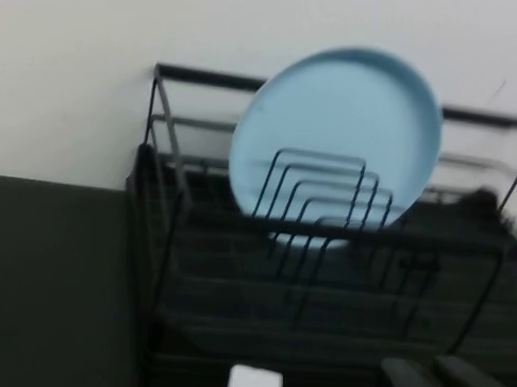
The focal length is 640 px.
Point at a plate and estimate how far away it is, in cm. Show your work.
Location: (336, 146)
Edges: (237, 125), (439, 145)
Apparent size = √((439 − 237)² + (145 − 125)²) = 203 px
Physical size ≈ 20.4 cm
Distance = focal length × physical size ÷ apparent size = 640 × 20.4 ÷ 203 = 64.3 cm
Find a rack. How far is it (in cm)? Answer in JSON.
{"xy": [267, 287], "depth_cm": 59.0}
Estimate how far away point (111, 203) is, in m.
0.726
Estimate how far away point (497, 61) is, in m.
0.711
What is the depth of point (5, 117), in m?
0.717
